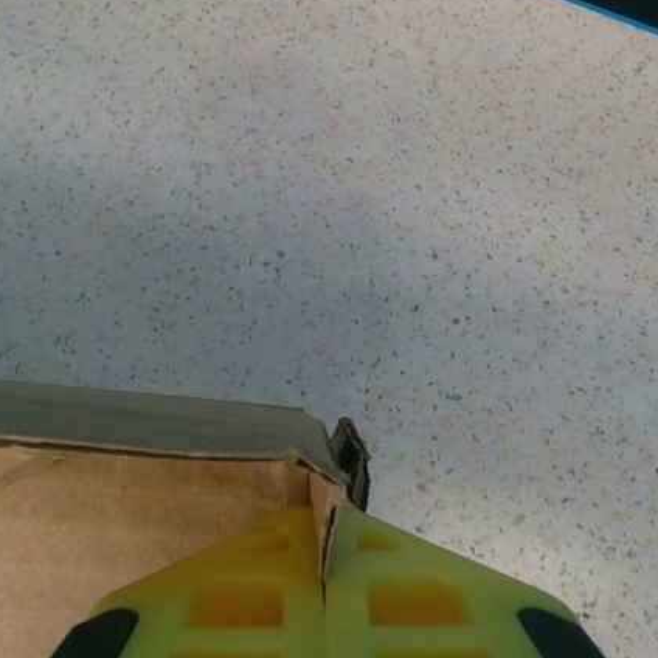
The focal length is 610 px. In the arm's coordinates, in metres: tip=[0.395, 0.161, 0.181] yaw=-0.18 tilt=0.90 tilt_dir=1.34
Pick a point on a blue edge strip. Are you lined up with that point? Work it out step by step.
Blue edge strip: at (629, 20)
Going straight down, the gripper lands at: (294, 580)
Offset right in the picture ≈ 0.210 m
Offset up in the picture ≈ 0.330 m
Picture right, in the arm's axes = (cos(yaw), sin(yaw)) = (cos(-0.18), sin(-0.18)) = (0.984, -0.179)
Picture up, in the arm's axes = (-sin(yaw), cos(yaw)) = (0.179, 0.984)
Move = offset right × picture right + offset up × picture up = 0.210 × (0.984, -0.179) + 0.330 × (0.179, 0.984) = (0.266, 0.287) m
Goal = tip + move = (0.395, 0.161) + (0.266, 0.287) = (0.661, 0.448) m
Distance to move = √(0.266² + 0.287²) = 0.391 m
Lined up (within 0.02 m)? 0.391 ≥ 0.02, so no
